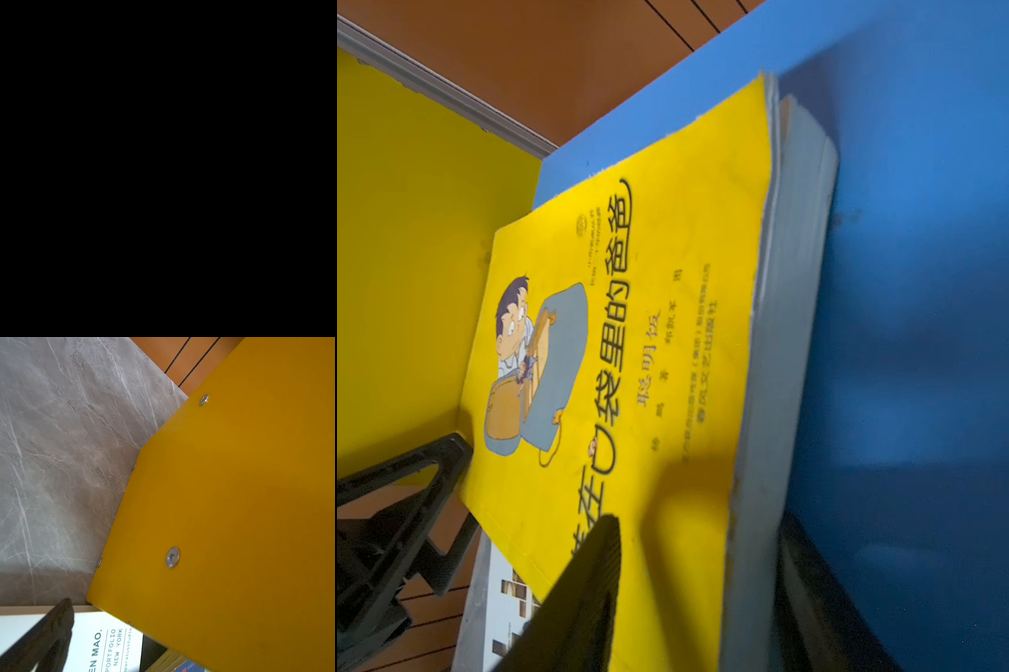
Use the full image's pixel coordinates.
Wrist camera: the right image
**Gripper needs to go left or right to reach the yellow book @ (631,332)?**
left

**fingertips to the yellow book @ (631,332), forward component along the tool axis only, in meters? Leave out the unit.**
0.044

